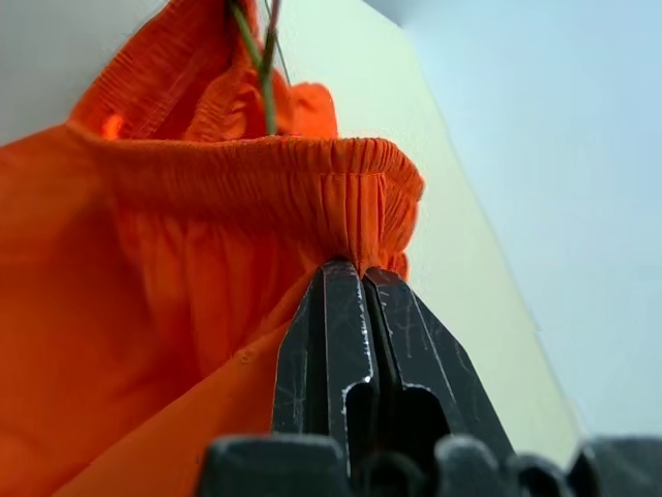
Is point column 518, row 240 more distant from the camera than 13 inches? yes
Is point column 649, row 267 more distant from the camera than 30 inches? no
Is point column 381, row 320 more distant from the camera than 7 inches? no
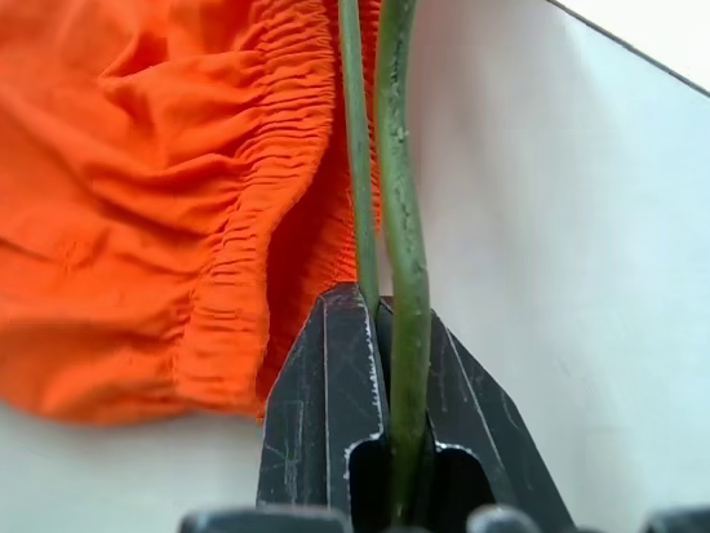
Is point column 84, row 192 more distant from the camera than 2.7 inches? yes
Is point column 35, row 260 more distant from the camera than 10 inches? no
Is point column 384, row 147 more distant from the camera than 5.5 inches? no
